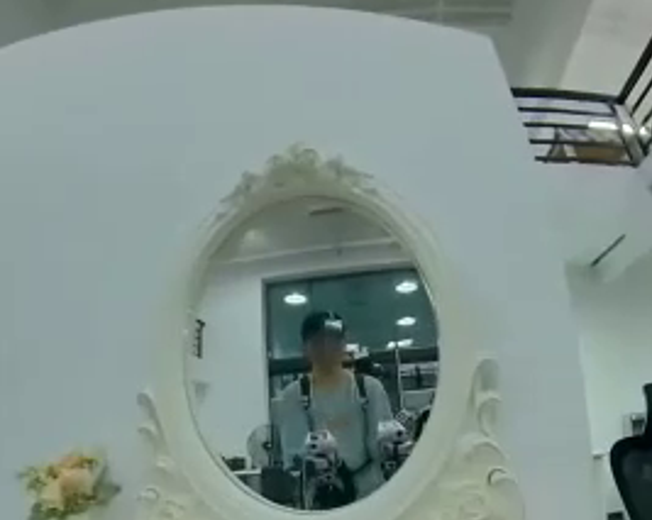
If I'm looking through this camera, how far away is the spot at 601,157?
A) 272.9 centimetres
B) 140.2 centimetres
A
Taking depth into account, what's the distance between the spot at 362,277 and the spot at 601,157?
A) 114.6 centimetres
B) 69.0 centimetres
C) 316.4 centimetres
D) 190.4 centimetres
C
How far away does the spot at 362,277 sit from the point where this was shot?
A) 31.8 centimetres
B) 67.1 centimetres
B
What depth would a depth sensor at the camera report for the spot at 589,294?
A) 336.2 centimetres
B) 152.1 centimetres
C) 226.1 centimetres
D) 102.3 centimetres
A
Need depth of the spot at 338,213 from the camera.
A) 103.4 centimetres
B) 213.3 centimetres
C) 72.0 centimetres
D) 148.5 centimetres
C
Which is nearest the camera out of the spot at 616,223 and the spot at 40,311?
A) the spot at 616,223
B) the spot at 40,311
B
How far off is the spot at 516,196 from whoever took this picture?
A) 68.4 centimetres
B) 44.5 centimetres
A
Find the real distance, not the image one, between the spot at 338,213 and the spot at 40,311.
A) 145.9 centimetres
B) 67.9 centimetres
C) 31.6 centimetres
B
